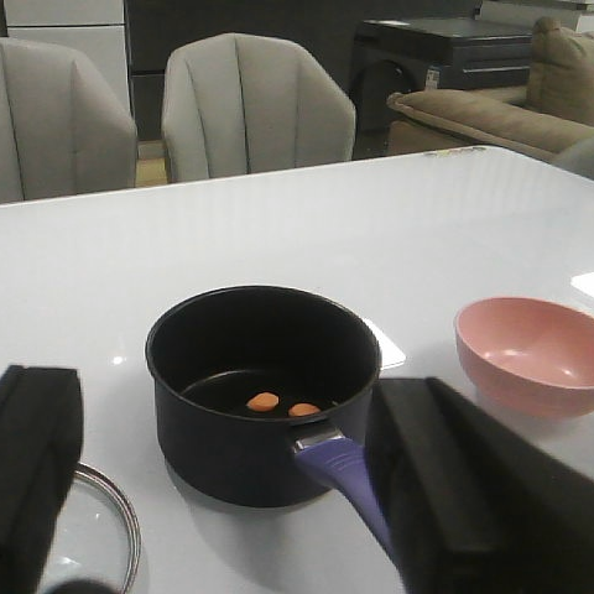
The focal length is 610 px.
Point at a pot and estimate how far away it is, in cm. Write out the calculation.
Pixel: (229, 345)
Edges: (260, 286), (270, 506)
Span in pixels = √((270 - 260)² + (506 - 286)²) = 220 px
Physical span ≈ 17.3 cm
Distance = focal length · physical span / span in pixels = 610 · 17.3 / 220 = 48.0 cm
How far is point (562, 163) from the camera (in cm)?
107.1
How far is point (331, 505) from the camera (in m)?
0.42
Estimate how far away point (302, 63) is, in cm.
145.9
